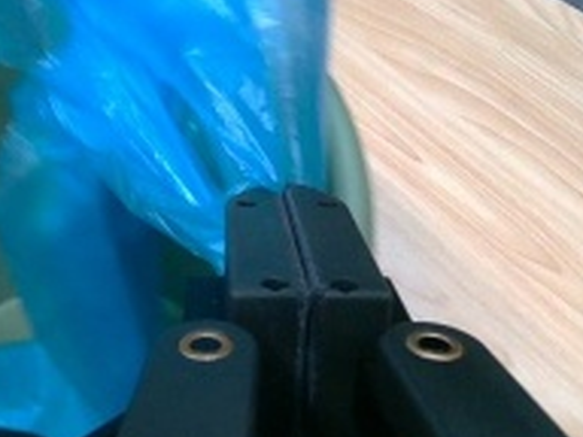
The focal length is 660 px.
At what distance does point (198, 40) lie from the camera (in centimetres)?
13.9

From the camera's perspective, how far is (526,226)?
1.266 feet

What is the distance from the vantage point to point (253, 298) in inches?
3.16

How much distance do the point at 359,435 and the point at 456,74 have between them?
0.404 meters

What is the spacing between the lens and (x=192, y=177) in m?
0.132

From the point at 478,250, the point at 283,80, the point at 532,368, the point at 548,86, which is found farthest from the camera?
the point at 548,86

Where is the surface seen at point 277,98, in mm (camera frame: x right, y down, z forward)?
(-3, -25, 136)

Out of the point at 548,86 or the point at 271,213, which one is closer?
the point at 271,213

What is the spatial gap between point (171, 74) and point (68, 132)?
2.7 centimetres

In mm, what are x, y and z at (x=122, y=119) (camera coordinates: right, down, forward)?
(-37, -21, 139)

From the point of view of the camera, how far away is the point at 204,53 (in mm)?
138

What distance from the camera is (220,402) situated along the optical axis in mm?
63

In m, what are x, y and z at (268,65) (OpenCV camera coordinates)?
(-0.005, -0.032, 0.137)

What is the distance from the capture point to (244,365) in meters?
0.069

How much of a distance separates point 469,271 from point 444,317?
0.106 ft

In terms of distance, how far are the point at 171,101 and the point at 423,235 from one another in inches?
10.31

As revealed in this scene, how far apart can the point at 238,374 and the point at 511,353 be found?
0.300 meters

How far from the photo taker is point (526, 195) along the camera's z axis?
39.8 centimetres

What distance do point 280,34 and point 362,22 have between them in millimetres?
358

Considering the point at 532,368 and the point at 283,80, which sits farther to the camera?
the point at 532,368

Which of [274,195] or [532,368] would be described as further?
[532,368]

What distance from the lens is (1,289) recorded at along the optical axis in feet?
1.000

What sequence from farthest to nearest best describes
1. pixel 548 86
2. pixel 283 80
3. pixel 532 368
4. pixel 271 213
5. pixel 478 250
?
pixel 548 86 > pixel 478 250 > pixel 532 368 > pixel 283 80 > pixel 271 213
